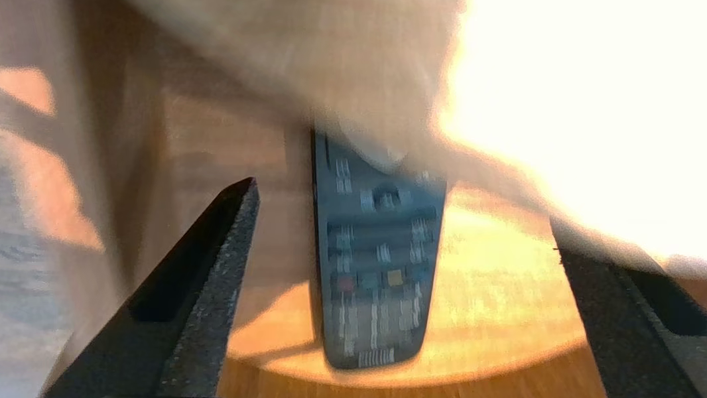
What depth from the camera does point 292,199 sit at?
16.2 cm

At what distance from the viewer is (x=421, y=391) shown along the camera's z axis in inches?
8.73

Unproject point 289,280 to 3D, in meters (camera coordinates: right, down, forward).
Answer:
(-0.027, 0.034, 0.181)

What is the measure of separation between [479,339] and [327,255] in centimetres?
10.6

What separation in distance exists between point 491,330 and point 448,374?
3.5 centimetres

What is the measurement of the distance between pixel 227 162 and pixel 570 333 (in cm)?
19.9

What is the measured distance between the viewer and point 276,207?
0.163 meters

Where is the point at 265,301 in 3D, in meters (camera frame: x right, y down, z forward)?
(-0.038, 0.044, 0.185)

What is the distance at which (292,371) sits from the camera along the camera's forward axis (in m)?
0.206

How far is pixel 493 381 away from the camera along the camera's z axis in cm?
22.8

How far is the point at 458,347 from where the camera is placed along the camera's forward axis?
0.709 feet

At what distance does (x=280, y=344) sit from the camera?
0.198m

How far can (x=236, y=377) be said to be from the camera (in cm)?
19.6
